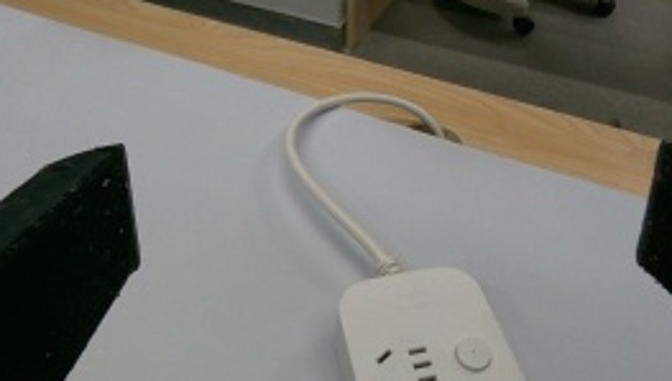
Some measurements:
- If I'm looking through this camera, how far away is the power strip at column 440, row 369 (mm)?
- Approx. 230 mm.
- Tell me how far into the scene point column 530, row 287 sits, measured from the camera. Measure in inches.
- Approx. 11.6 in.
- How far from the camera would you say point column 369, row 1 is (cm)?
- Approx. 164.8 cm.
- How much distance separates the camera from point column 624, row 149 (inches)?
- Approx. 16.1 in.
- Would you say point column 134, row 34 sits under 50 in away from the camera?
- Yes.
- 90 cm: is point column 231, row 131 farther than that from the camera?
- No.
